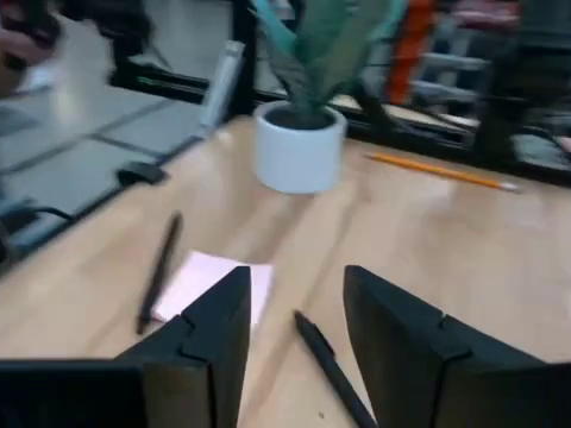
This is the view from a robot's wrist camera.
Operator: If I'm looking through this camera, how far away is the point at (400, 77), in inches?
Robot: 90.0 inches.
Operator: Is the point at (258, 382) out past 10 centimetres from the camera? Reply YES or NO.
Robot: YES.
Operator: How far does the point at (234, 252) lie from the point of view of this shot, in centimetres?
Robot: 34.3 centimetres.
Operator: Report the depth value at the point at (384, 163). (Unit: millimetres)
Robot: 510 millimetres.
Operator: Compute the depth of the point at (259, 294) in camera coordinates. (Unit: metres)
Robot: 0.299 metres.
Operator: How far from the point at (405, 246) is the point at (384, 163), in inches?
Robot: 6.8 inches.
